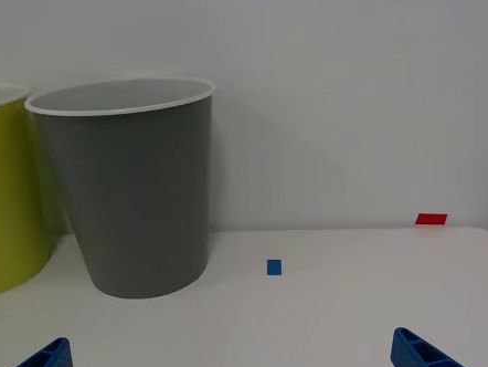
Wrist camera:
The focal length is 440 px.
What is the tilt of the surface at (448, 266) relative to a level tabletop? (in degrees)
0 deg.

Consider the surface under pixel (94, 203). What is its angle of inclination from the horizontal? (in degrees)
82 deg.

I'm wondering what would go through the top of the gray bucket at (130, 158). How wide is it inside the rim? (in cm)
19 centimetres.

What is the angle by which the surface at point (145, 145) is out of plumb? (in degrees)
11 deg.

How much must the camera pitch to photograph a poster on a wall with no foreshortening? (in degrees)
22 deg.

